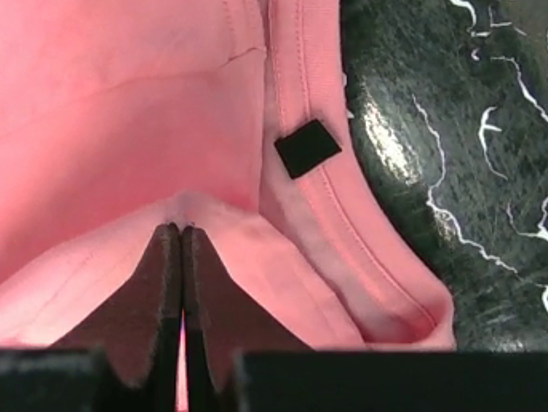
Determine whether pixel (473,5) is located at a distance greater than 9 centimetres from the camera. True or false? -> True
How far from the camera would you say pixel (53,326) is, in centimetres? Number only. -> 24.6
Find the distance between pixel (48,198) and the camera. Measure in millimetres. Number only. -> 231
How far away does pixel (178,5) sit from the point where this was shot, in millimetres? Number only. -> 190
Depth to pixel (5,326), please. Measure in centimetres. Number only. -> 24.6
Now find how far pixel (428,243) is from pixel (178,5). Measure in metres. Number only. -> 0.127
